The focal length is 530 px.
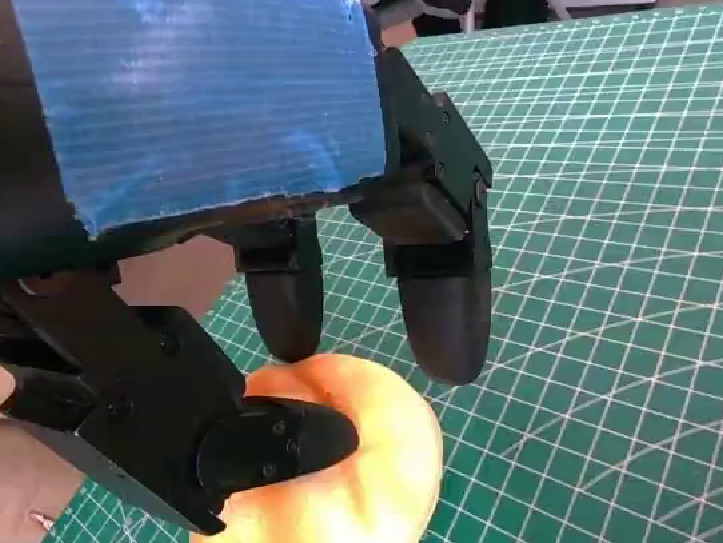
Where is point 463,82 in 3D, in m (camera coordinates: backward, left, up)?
(-0.299, -0.058, 0.108)

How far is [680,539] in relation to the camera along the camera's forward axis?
129mm

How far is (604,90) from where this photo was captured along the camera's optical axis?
9.59 inches

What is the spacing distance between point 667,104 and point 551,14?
1.185 meters

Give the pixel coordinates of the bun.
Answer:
[319, 491]

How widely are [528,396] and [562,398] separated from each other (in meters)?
0.010

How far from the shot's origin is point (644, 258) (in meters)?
0.182

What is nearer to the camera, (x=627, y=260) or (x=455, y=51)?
(x=627, y=260)

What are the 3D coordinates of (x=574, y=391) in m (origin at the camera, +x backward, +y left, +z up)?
(-0.164, -0.068, -0.038)

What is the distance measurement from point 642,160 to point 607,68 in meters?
0.069

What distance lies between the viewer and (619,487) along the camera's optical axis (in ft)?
0.467

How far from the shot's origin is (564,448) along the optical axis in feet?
0.509

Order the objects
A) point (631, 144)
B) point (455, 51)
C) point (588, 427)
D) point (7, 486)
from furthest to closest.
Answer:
point (7, 486)
point (455, 51)
point (631, 144)
point (588, 427)

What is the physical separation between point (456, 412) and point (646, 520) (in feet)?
0.208

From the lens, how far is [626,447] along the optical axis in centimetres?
14.8

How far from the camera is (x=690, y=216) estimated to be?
18.4 centimetres

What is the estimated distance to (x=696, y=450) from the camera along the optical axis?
140 mm

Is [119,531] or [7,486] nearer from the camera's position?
[119,531]
